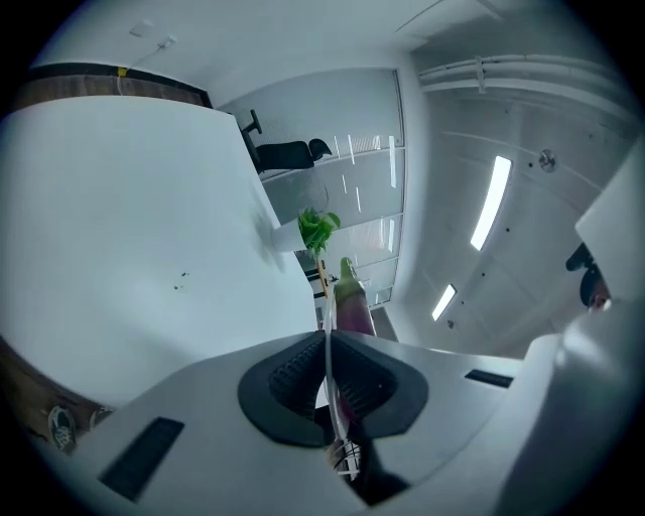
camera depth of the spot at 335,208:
2.26 m
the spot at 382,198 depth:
2.25 m
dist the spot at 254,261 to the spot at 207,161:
0.22 m
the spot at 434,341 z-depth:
3.23 m
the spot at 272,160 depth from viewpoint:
1.15 m
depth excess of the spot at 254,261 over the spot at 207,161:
0.11 m
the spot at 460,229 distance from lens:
2.22 m
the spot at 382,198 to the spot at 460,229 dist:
1.61 m
